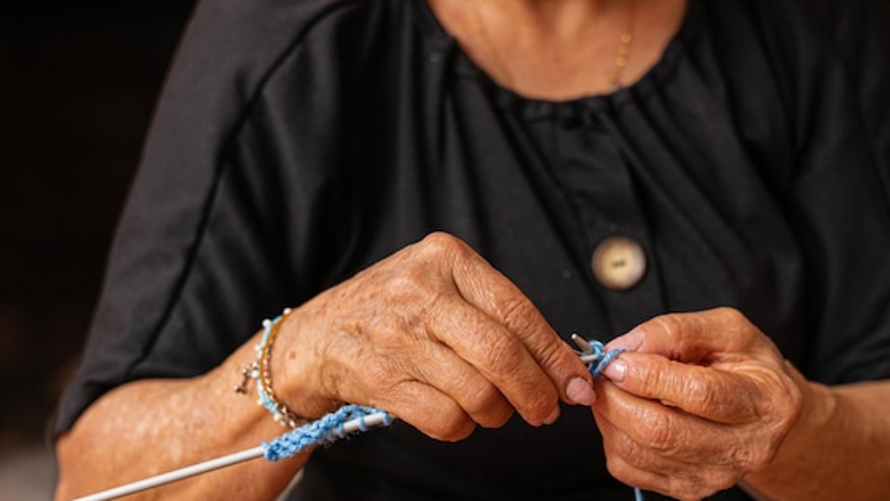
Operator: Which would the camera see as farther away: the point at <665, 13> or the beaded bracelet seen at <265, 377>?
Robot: point at <665, 13>
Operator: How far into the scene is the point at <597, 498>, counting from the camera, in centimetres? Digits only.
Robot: 102
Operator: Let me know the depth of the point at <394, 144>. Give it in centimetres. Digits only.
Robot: 101
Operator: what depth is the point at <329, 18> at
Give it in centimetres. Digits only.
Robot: 99
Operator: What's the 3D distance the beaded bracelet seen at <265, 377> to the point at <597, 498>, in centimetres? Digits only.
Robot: 21
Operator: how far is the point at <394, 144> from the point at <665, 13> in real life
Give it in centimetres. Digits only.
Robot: 18
